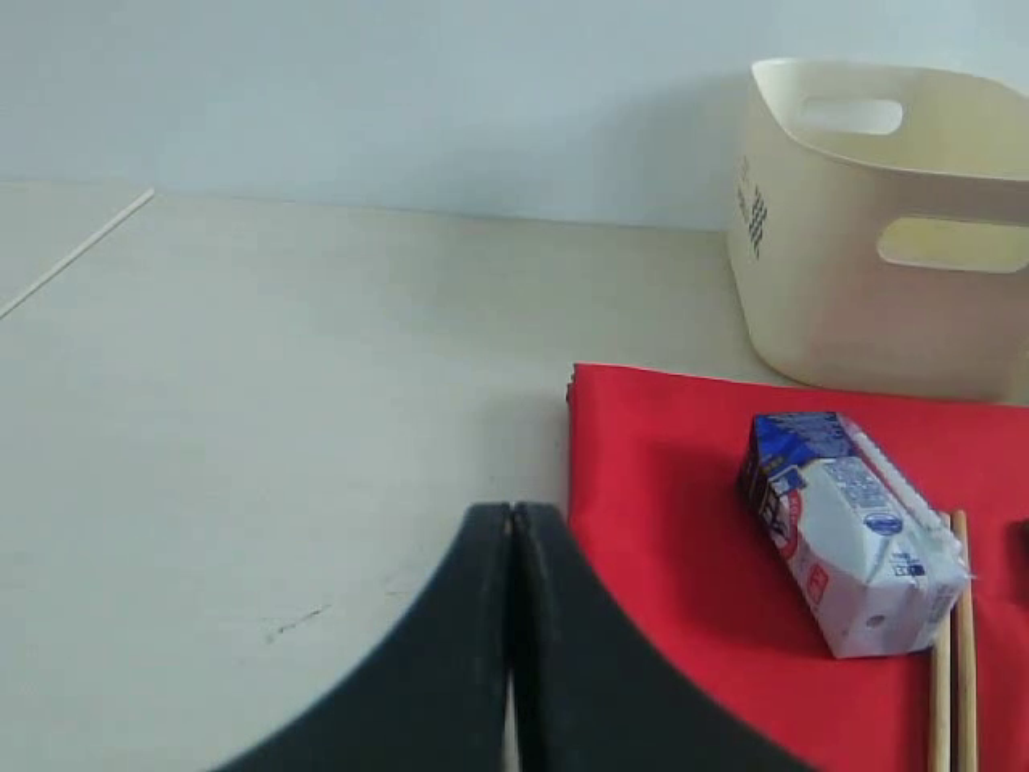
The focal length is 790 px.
Would the test x < width / 2 evaluate to true for the milk carton at (877, 563)?
=> No.
To move the milk carton at (877, 563) farther from the frame's centre, would a left or right pan of the camera help?
=> Left.
